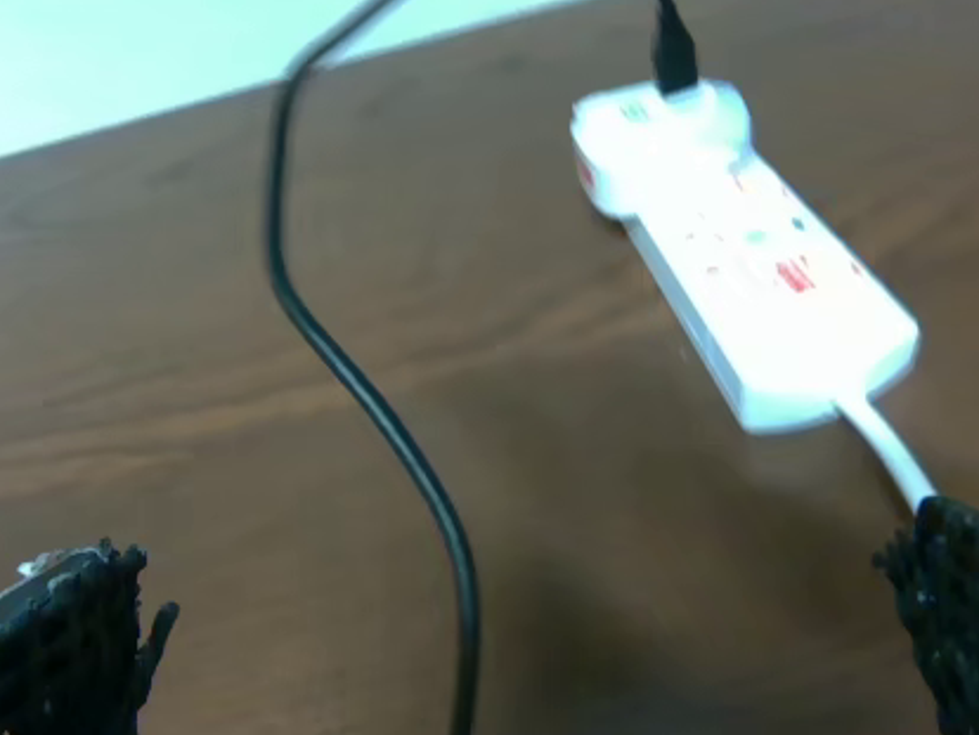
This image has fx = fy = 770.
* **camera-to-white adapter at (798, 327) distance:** 25.2 centimetres
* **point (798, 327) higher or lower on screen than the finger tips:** higher
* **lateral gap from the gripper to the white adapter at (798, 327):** 10.0 centimetres to the right
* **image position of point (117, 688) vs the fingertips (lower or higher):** lower
